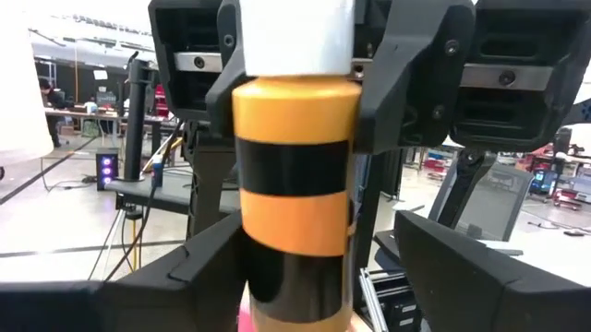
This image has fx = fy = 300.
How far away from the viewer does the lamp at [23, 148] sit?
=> It's roughly 29.1 cm from the lens.
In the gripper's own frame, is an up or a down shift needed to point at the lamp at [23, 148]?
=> Move down.
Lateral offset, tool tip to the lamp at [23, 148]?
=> Roughly 28.1 cm to the left.
